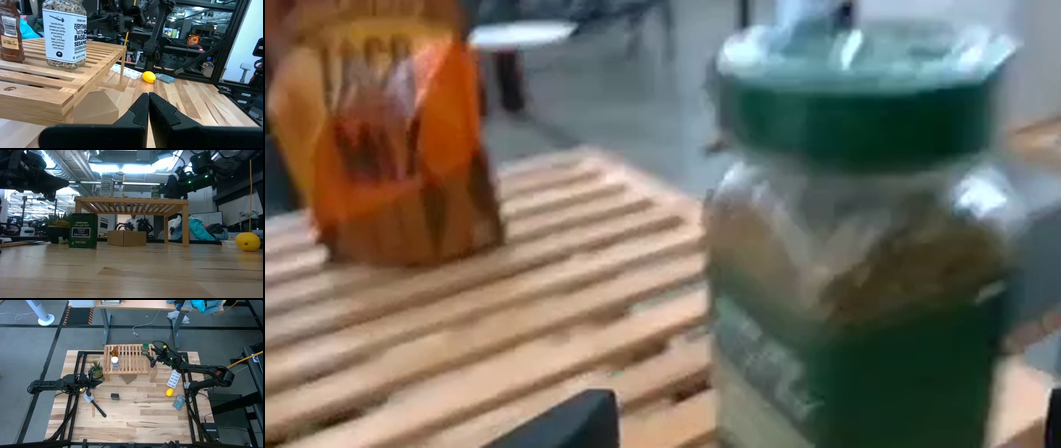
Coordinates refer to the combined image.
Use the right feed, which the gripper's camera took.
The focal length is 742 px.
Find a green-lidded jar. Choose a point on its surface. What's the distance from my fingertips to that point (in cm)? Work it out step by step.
Where the fingertips would meet: pixel (839, 431), depth ≈ 10.9 cm
Green-lidded jar: pixel (855, 330), depth ≈ 10.6 cm
Forward = object depth - fingertip depth = 10.6 - 10.9 = -0.3 cm
Right of the fingertips ≈ 0.2 cm
Down from the fingertips ≈ -1.5 cm
Total distance = √(forward² + right² + down²) = √((-0.3)² + 0.2² + (-1.5)²) = 1.5 cm
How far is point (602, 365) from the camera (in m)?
0.24
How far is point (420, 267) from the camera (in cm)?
29.1
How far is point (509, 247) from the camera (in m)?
0.31
